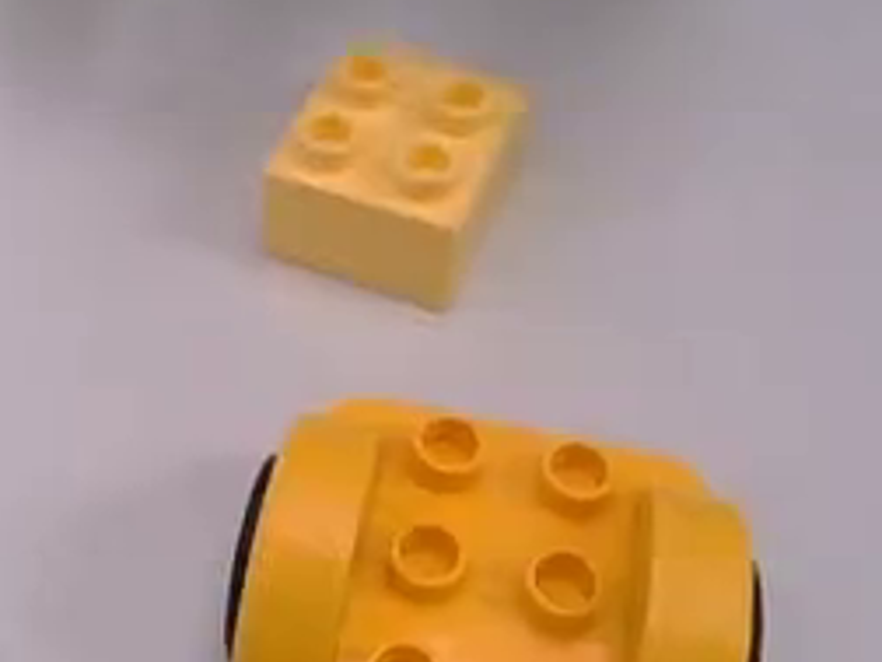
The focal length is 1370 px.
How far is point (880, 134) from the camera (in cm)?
25.1
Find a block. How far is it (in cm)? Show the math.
Pixel: (393, 162)
Opposite edges: (351, 281), (425, 59)
Size in the image = sqrt((425 - 351)**2 + (281 - 59)**2) = 234 px
Real size ~ 4.0 cm
Distance = focal length * real size / size in the image = 1370 * 4.0 / 234 = 23.4 cm
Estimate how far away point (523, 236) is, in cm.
23.2
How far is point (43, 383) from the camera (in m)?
0.21
